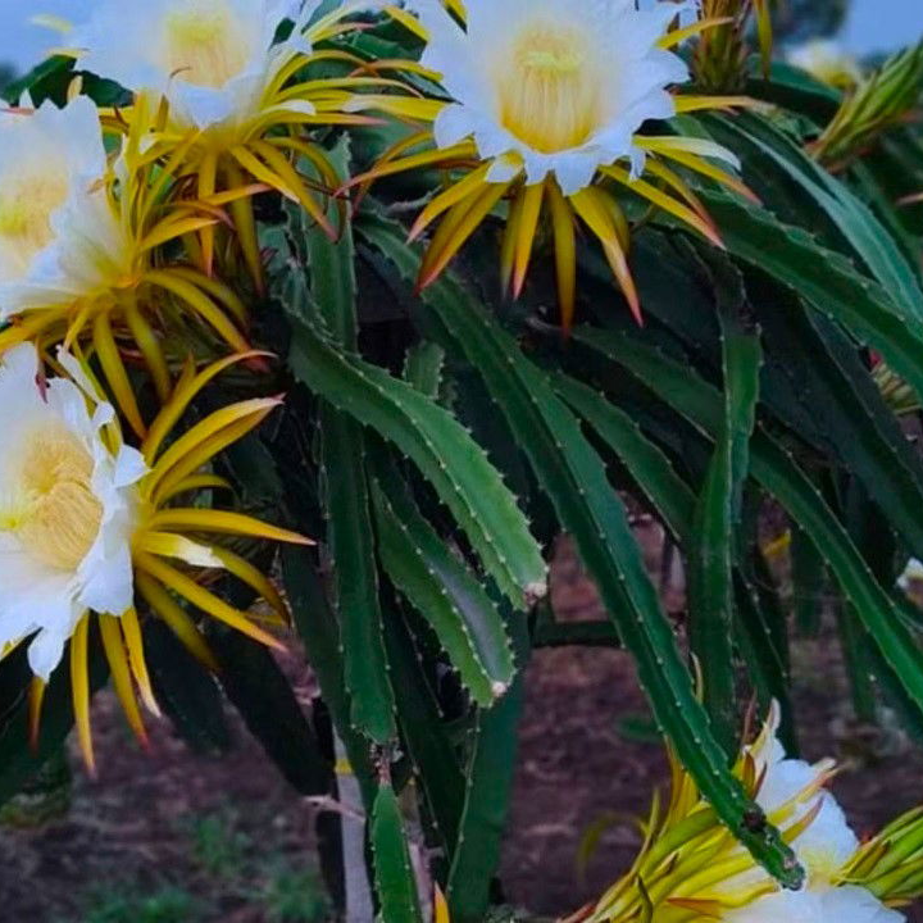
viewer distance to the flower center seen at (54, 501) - 139.9 centimeters
